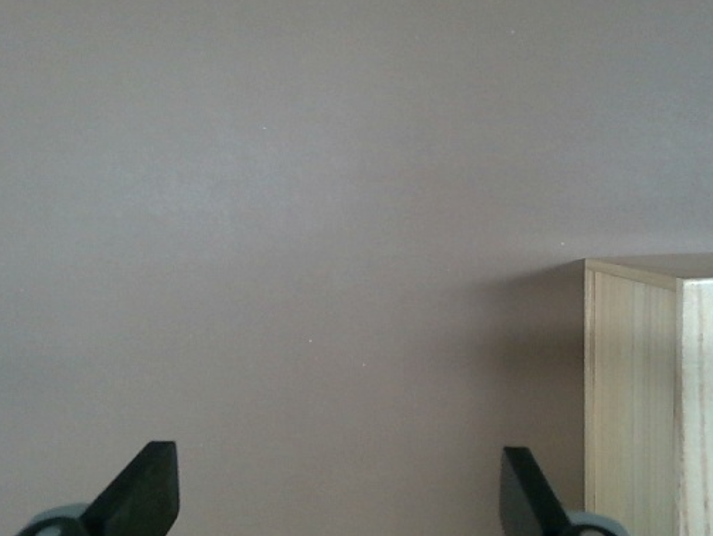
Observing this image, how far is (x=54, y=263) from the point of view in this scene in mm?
646

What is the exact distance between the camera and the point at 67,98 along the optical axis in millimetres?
629

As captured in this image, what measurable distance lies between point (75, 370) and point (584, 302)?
0.59 m

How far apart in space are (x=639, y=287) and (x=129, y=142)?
0.55 m

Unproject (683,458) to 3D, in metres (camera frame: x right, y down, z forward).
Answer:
(0.248, 0.144, 0.403)

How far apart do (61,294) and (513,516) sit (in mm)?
639

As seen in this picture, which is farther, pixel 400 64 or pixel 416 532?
pixel 416 532

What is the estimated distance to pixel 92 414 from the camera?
657 millimetres

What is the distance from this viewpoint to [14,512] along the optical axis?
67.4 centimetres

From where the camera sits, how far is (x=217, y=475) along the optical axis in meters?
0.65

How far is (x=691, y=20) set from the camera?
1.878 ft

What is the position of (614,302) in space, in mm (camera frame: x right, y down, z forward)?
(251, 34, 525)

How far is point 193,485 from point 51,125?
0.45m

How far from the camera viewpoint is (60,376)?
657 millimetres

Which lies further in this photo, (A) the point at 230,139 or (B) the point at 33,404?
(B) the point at 33,404

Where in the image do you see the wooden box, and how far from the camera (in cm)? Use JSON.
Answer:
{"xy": [703, 406], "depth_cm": 39.9}

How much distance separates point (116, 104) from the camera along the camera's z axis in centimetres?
62.6
